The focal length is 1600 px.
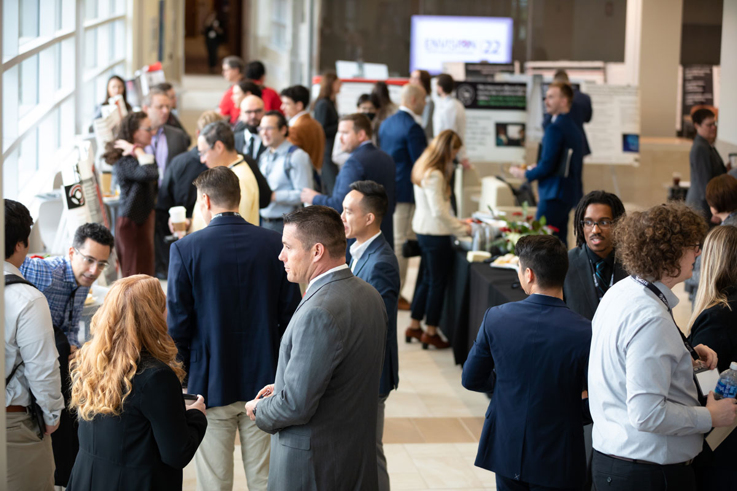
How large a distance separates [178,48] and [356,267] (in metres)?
32.2

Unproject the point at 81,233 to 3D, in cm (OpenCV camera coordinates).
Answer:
(-122, -5, 681)

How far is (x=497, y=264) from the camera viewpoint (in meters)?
10.6

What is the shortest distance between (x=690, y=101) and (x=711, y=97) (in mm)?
424

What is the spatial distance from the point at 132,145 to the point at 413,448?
3284 millimetres

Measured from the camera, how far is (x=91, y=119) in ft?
59.2

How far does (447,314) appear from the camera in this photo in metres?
12.4

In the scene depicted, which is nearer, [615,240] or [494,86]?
[615,240]

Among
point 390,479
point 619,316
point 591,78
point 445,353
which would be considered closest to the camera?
point 619,316

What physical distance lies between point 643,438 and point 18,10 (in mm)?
7956

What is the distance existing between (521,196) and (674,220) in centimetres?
1234

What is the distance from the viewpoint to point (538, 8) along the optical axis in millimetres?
30031

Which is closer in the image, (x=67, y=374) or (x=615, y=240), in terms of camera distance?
(x=615, y=240)

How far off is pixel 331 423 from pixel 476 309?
5.90m

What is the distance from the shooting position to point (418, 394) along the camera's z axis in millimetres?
10766

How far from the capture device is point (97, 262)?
6.77 metres

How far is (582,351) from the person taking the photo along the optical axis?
16.8 ft

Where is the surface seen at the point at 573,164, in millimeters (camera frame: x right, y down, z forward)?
(1764, -696, 13773)

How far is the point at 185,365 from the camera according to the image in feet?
21.4

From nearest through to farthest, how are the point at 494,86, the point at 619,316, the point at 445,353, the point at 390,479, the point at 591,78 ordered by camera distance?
the point at 619,316 < the point at 390,479 < the point at 445,353 < the point at 494,86 < the point at 591,78

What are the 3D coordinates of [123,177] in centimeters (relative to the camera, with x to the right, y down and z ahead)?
(-171, -48, 1120)

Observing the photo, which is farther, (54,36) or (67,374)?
(54,36)

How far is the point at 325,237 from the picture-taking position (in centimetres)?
483
